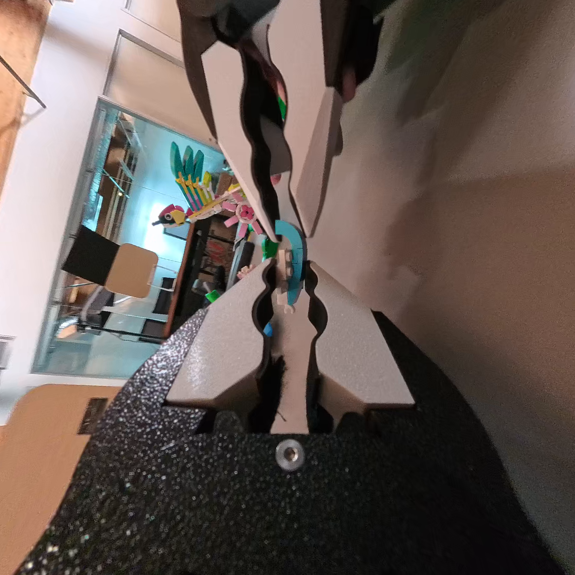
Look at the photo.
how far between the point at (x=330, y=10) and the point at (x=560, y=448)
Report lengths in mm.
around 163 mm
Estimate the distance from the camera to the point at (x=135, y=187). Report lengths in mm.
around 3505 mm
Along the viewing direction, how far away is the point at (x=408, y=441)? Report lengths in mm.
around 55 mm
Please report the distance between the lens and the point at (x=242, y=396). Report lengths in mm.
around 68 mm
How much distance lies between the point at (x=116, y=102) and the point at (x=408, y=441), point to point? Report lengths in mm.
around 4607 mm
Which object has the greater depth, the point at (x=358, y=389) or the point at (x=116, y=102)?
the point at (x=116, y=102)
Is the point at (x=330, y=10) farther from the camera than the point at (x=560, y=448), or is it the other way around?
the point at (x=330, y=10)
